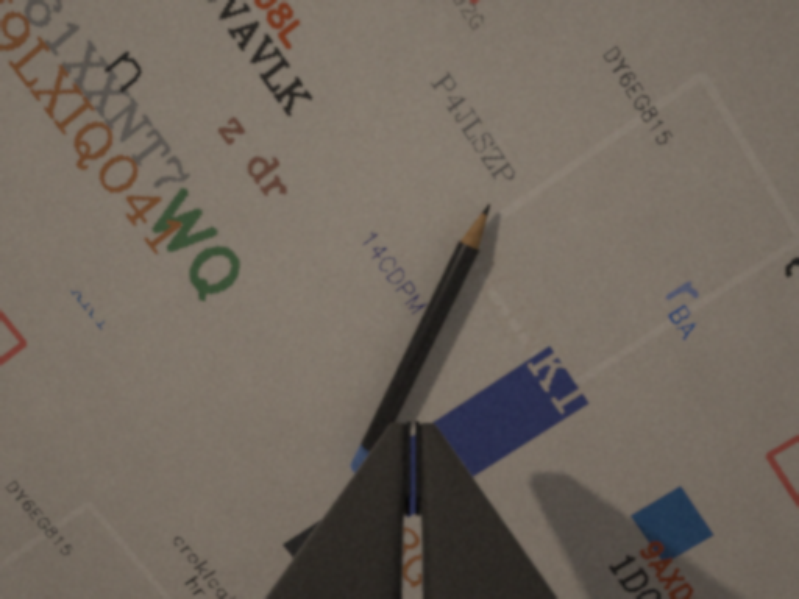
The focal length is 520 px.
You're trying to reach point 493,214. Move left or right?
(1) right
(2) left
Answer: (1) right
What's the fingertip-to-target distance if the target is the pen?
(1) 4.0 cm
(2) 8.2 cm
Answer: (1) 4.0 cm
how far point 571,63 from gripper fingers
(1) 6.7 cm
(2) 11.8 cm
(3) 2.2 cm
(4) 3.9 cm
Answer: (2) 11.8 cm
how far forward along the tool axis is point 493,214 relative to the finger tips
(1) 5.8 cm
(2) 1.5 cm
(3) 2.9 cm
(4) 11.3 cm
Answer: (1) 5.8 cm
How far into the scene is point 7,342, counting from the camera?
(1) 26.1 cm
(2) 17.6 cm
Answer: (2) 17.6 cm
If I wanted my jaws lined up with point 7,342, how far would I slide sideways?
(1) left: 13.8 cm
(2) right: 13.8 cm
Answer: (1) left: 13.8 cm
How much up or down, in gripper terms, separates the jaws' aim from point 493,214?
(1) up: 3.8 cm
(2) down: 3.8 cm
Answer: (1) up: 3.8 cm
